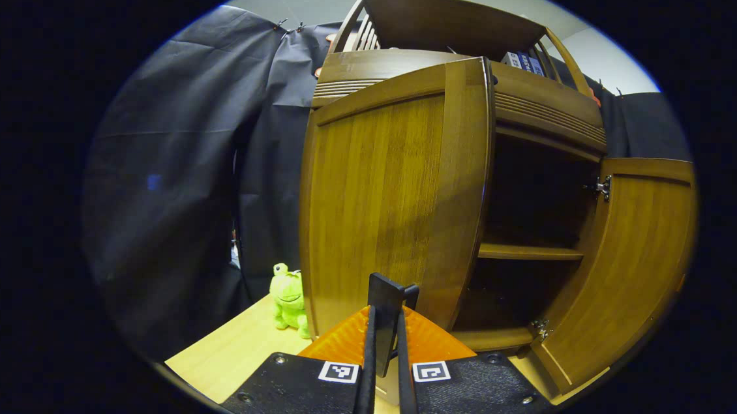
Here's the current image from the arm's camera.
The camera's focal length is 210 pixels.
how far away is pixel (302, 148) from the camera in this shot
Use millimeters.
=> 635mm
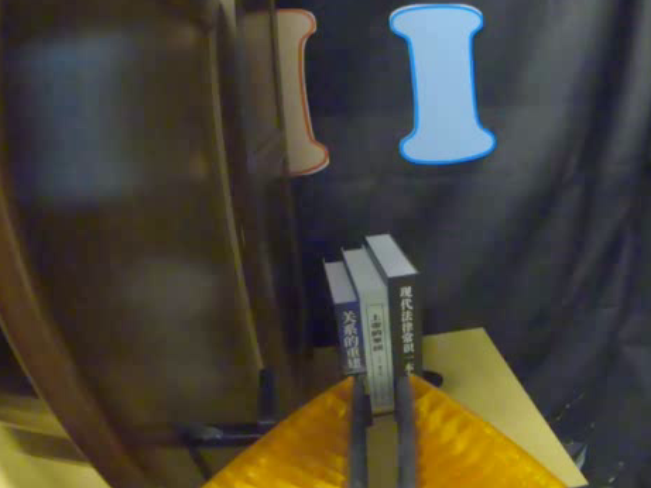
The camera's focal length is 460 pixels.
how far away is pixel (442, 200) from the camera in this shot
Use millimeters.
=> 700mm
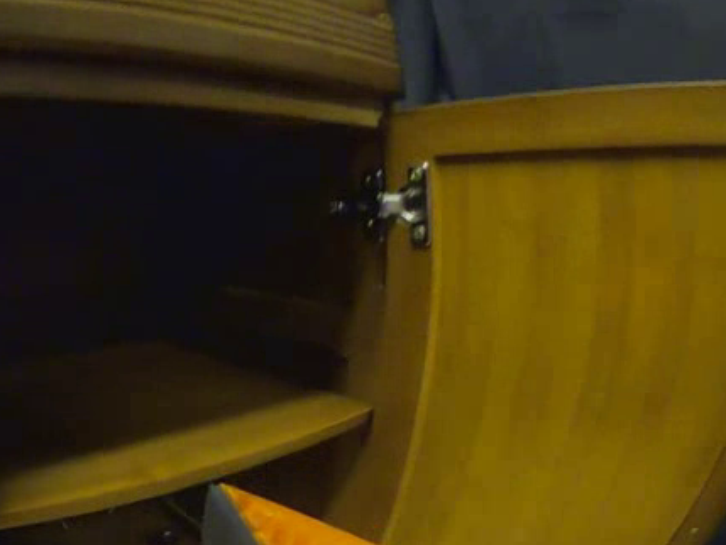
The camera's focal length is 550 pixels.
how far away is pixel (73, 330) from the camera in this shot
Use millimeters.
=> 425mm
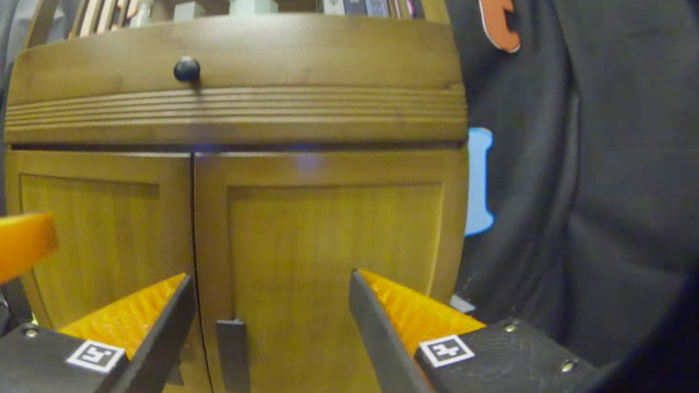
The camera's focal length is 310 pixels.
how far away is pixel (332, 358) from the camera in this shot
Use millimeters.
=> 314mm
